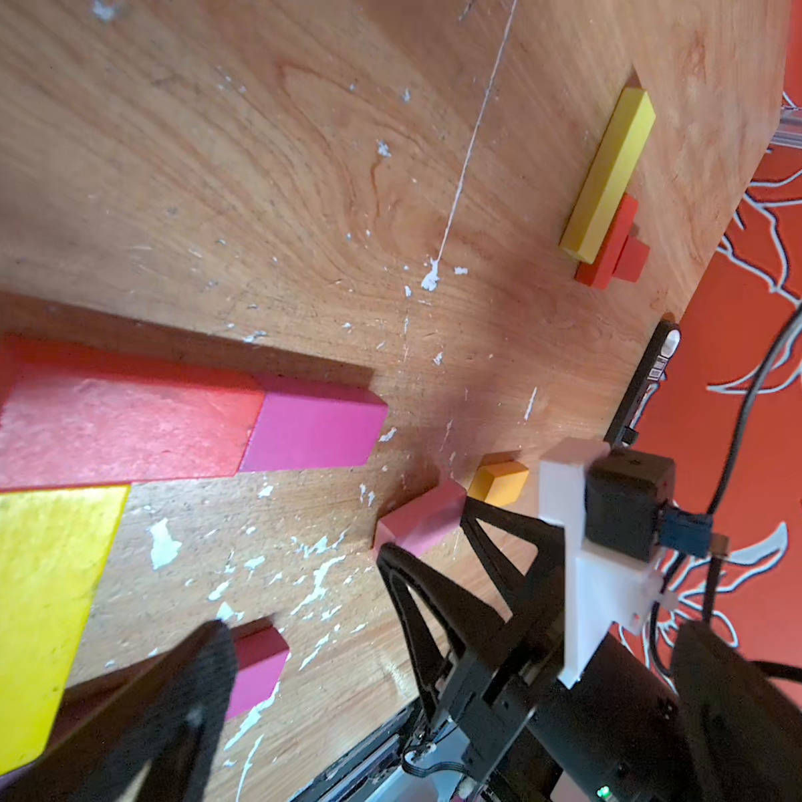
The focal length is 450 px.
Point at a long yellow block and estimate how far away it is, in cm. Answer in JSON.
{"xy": [31, 541], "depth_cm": 10.9}
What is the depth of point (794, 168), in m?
0.641
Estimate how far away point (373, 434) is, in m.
0.190
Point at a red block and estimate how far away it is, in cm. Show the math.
Position in the image: (84, 416)
Edges: (105, 484), (127, 355)
Size in pixels = sqrt((127 - 105)^2 + (484 - 355)^2) = 131 px
Real size ≈ 3.2 cm
Depth = focal length * real size / size in pixels = 450 * 3.2 / 131 = 11.0 cm
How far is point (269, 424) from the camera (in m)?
0.147
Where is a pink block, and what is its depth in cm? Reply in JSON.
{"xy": [320, 422], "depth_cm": 16.4}
